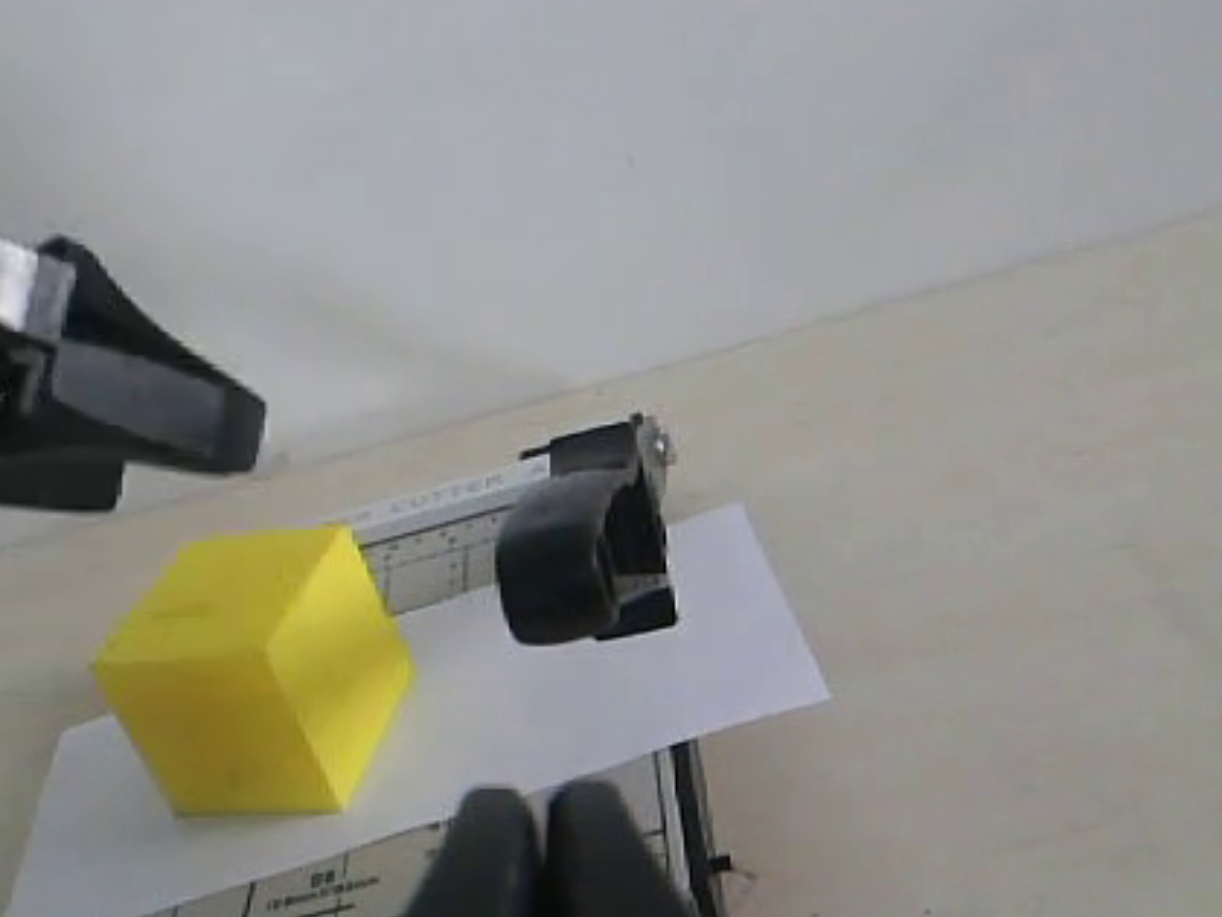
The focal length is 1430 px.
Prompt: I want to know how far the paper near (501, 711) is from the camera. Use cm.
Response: That's 43.7 cm.

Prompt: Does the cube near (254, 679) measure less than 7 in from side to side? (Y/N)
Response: Y.

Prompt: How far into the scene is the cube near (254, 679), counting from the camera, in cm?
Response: 39.8 cm, roughly.

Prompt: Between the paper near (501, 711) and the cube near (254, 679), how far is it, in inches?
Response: Approximately 3.1 in.

